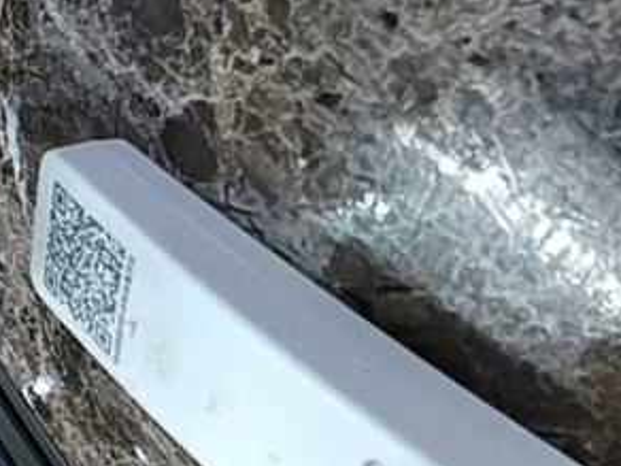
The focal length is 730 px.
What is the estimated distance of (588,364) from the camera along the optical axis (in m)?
0.095

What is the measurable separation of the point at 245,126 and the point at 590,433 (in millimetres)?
77

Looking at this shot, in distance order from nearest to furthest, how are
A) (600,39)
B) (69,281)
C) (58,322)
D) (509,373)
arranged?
(600,39) < (509,373) < (69,281) < (58,322)

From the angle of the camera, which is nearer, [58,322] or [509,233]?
[509,233]

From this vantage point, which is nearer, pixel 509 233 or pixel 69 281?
pixel 509 233

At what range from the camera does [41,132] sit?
17.8cm

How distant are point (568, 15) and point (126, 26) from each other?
9.5 centimetres

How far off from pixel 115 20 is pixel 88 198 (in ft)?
0.141

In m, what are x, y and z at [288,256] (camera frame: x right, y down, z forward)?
(-0.004, 0.004, 0.128)

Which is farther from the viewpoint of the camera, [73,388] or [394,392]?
[73,388]

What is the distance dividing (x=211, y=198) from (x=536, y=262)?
6.6 centimetres

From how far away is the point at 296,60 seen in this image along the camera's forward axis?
0.118 m

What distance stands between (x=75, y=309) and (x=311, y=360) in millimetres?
59

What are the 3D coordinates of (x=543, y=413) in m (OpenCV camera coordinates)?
(0.034, 0.027, 0.102)

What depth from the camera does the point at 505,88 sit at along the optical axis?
0.310 feet

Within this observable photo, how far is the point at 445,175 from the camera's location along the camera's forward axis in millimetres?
104

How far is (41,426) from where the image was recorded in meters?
0.221

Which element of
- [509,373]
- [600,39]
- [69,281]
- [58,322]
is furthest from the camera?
[58,322]

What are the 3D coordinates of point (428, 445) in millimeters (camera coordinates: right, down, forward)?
(15, 29, 95)

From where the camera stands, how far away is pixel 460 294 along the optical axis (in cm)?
10.7

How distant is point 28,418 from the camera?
22.5 cm

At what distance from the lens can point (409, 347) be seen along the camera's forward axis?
4.55 inches

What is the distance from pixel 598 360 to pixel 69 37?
134mm
